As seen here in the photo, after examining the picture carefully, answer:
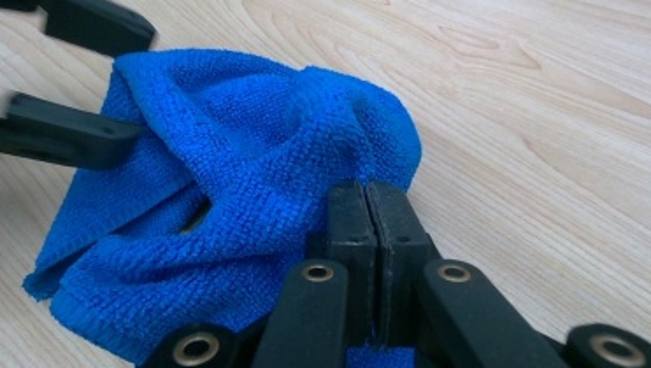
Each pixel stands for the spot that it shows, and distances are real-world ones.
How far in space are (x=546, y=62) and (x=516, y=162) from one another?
0.071 m

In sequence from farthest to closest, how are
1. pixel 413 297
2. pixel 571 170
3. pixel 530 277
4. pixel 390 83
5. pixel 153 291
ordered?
1. pixel 390 83
2. pixel 571 170
3. pixel 530 277
4. pixel 153 291
5. pixel 413 297

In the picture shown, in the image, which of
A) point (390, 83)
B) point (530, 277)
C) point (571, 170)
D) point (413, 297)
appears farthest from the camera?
point (390, 83)

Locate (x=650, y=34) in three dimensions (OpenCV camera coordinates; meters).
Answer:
(0.177, -0.082, 0.206)

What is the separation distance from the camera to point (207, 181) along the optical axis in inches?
4.01

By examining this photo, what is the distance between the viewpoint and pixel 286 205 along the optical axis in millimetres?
99

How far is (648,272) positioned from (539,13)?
0.158 m

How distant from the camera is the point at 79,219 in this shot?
0.123 metres

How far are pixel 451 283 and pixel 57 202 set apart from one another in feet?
0.633

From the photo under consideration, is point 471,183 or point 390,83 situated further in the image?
point 390,83

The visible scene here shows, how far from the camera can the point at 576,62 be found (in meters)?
0.200

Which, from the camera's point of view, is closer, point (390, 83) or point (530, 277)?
point (530, 277)

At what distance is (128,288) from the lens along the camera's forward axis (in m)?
0.097

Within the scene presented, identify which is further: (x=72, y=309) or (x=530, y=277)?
(x=530, y=277)

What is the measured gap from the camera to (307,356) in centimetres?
5.1

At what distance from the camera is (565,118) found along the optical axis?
0.181 metres

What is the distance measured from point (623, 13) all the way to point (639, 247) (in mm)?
151

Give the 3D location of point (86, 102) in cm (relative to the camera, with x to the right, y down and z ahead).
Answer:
(-13.8, -4.7, 22.0)

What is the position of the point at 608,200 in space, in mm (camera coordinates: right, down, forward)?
(118, 7, 157)

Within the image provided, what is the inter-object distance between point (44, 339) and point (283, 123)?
0.129m

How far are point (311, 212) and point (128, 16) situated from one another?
129 millimetres

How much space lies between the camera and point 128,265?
96 millimetres

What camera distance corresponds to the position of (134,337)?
9.5cm
